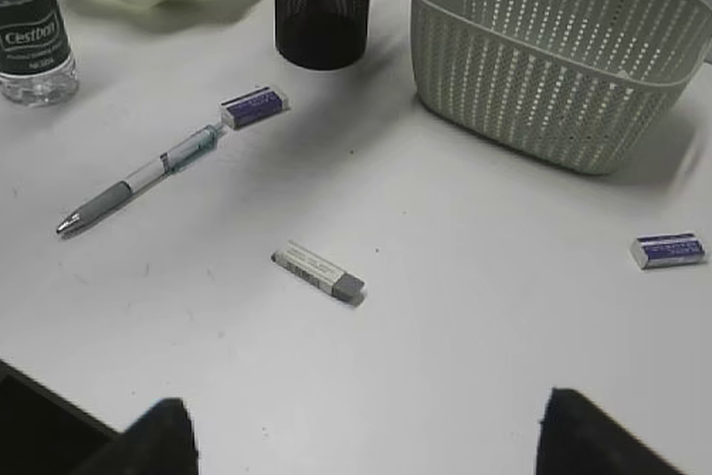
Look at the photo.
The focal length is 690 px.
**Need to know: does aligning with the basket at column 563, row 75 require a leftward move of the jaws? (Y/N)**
N

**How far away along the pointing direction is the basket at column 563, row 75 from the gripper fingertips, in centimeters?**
37.4

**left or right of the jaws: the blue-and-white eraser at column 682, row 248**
right

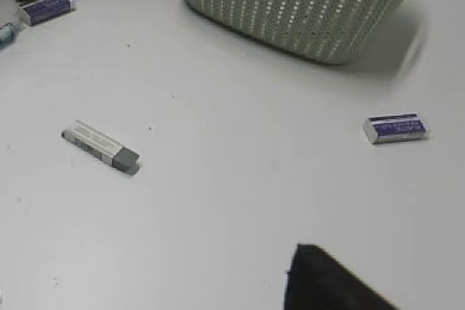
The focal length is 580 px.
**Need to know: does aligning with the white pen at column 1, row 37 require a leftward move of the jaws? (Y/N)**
Y

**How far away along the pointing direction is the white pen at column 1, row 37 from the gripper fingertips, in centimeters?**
39.1

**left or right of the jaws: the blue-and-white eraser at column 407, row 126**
right

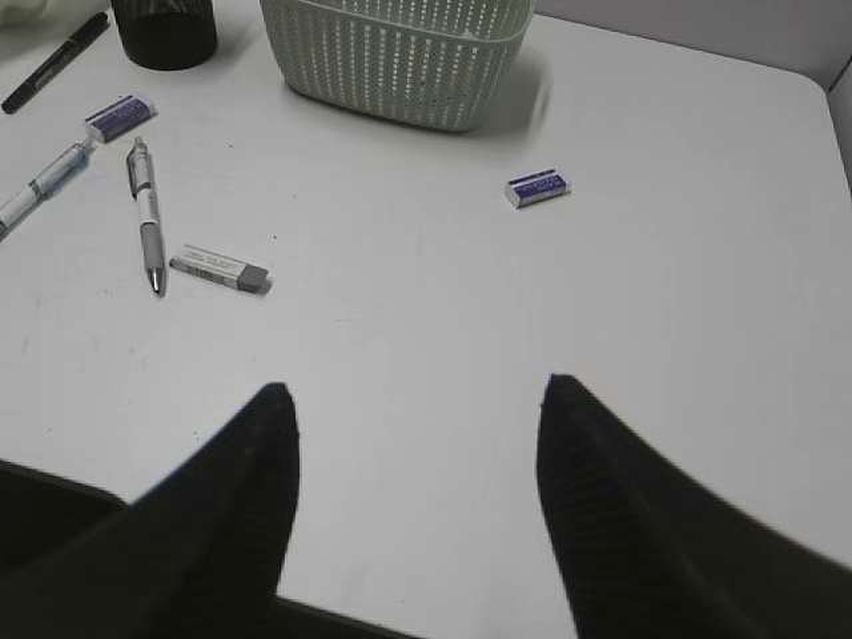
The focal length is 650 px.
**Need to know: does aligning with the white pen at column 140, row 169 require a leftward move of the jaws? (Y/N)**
Y

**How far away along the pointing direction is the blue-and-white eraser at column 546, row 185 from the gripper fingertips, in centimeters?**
36.9

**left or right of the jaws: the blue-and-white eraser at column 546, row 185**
right

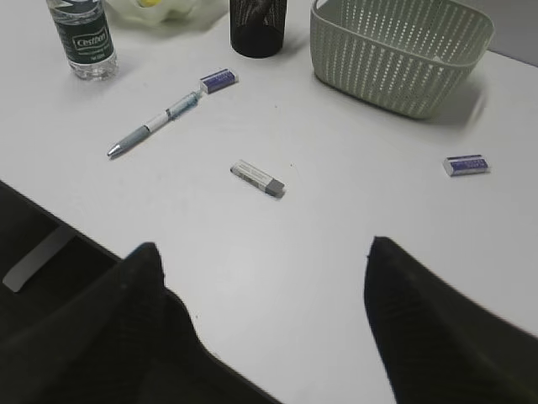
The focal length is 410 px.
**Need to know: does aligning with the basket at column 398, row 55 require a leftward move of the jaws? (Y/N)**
N

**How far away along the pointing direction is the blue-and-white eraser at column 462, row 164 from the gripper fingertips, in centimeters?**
32.3

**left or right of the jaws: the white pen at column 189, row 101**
left

